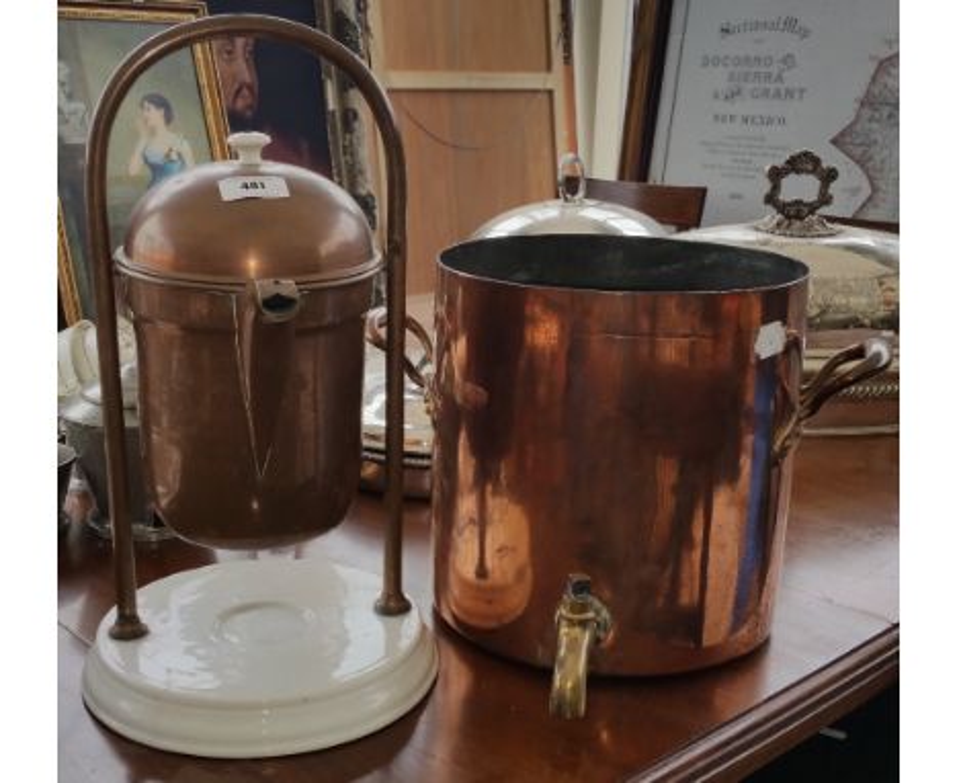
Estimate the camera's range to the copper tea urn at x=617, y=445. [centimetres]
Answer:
About 104.7cm
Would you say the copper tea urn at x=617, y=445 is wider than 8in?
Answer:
Yes
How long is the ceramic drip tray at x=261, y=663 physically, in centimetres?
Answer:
About 21.8cm
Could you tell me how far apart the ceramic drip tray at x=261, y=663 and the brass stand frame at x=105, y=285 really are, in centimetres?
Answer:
About 25.1cm
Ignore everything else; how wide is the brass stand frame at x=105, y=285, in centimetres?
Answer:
About 18.6cm
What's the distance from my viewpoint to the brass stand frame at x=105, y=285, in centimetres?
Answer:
About 103.8cm
